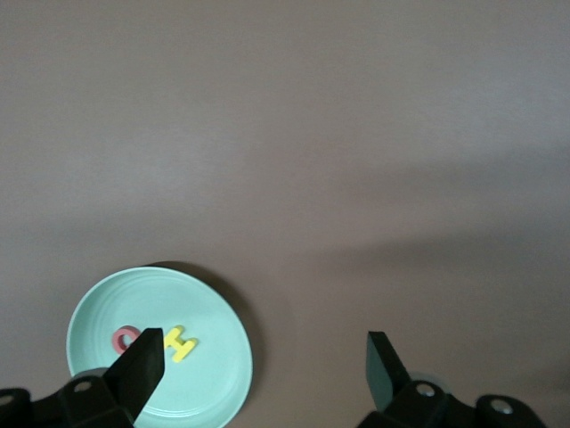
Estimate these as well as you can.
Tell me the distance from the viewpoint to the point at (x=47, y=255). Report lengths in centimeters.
38

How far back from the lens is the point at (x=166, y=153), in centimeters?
35

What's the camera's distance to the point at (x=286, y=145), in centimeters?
34

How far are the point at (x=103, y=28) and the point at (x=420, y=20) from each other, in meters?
0.31

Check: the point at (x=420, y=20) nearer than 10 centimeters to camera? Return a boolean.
false

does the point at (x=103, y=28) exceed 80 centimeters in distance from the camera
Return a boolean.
false

